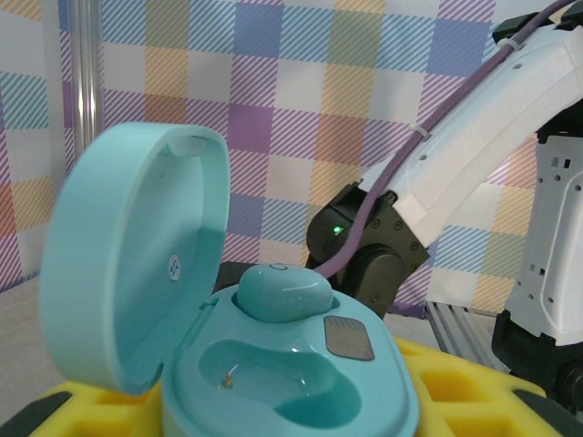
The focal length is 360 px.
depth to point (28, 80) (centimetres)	60
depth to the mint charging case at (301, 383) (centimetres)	6
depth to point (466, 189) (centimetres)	26
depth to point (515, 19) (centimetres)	29
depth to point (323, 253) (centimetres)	27
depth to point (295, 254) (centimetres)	75
